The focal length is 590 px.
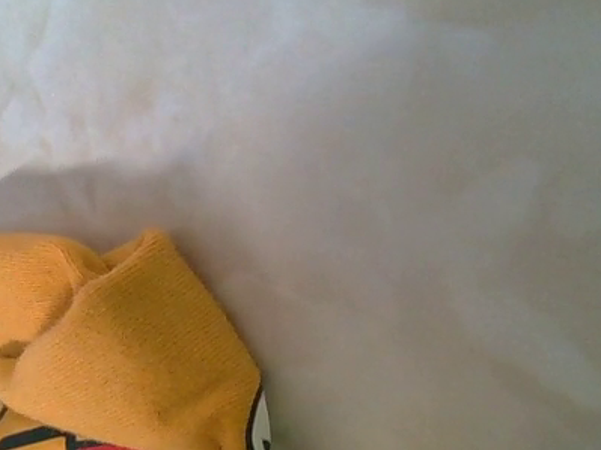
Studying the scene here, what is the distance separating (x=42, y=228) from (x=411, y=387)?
84 millimetres

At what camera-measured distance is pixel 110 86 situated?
0.308ft

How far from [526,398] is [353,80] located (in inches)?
1.56

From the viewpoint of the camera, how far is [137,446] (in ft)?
0.297

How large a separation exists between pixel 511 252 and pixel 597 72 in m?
0.018

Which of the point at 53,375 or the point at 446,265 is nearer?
the point at 446,265

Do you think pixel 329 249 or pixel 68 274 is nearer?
pixel 329 249

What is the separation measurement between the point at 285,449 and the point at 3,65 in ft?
0.290

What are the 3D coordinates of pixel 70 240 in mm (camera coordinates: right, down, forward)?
(-43, 3, 108)

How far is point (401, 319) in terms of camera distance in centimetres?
7.2

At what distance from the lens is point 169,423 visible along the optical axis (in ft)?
0.278

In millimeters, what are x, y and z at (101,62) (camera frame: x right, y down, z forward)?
(-32, -26, 94)

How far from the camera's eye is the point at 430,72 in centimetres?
6.3

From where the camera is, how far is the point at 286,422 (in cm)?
9.0

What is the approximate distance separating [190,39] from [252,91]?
0.040 feet

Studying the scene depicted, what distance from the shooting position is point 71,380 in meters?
0.092

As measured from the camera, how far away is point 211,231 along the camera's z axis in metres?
0.089

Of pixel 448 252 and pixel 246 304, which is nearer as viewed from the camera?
pixel 448 252

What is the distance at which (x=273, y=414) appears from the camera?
9.1 cm

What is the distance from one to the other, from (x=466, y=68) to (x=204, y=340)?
52mm

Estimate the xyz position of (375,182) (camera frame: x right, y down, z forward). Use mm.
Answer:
(8, -5, 70)
